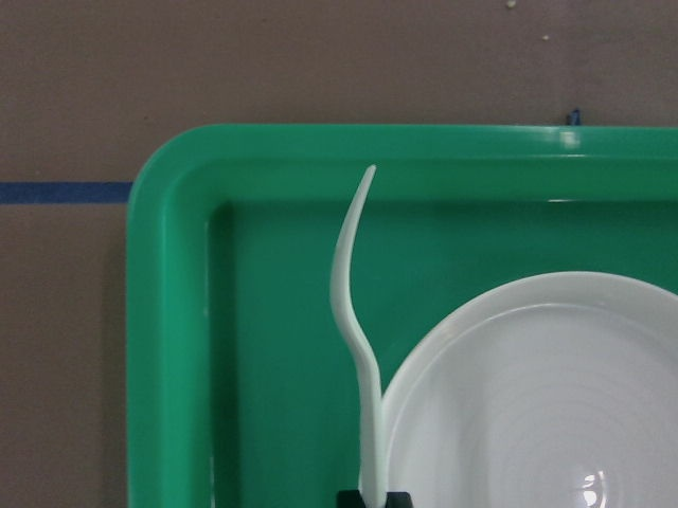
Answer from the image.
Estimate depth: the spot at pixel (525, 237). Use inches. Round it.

9 inches.

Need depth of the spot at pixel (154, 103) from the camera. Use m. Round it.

0.22 metres.

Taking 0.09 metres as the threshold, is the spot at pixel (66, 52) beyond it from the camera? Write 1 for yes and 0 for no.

1

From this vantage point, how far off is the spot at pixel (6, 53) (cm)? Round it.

22 centimetres.

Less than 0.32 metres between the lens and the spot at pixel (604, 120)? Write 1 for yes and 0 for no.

1

